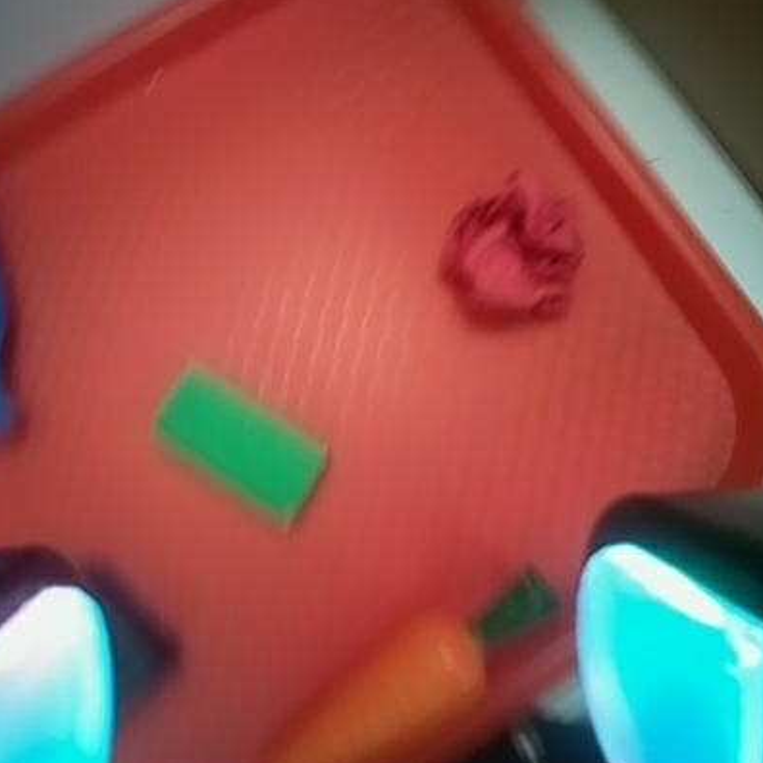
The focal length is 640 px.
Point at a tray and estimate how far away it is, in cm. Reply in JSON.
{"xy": [232, 187], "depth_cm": 27.0}
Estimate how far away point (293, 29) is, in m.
0.287
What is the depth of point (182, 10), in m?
0.275
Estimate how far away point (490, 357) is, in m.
0.252
